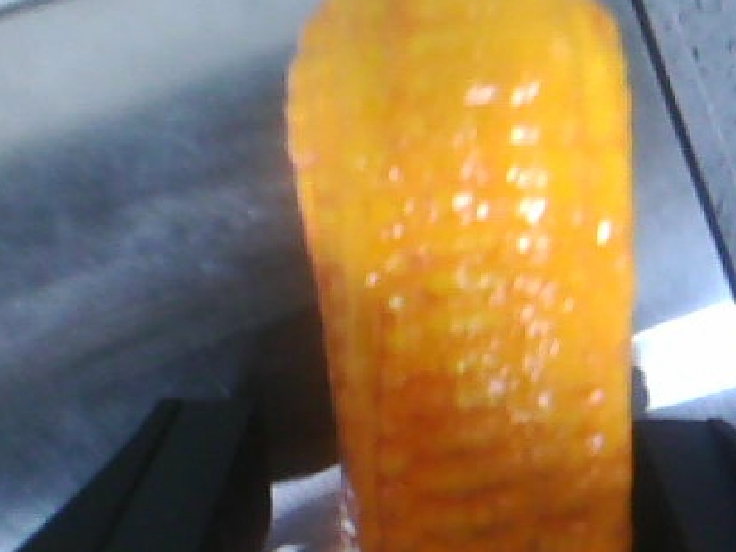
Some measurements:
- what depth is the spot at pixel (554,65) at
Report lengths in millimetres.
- 91 mm.
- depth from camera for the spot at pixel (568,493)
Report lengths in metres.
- That's 0.096 m.
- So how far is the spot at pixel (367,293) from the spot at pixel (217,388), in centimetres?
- It comes to 5.2 cm.
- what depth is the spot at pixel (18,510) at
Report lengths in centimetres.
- 13.9 cm from the camera.
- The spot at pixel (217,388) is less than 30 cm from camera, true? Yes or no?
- Yes
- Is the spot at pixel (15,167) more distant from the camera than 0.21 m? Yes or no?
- No
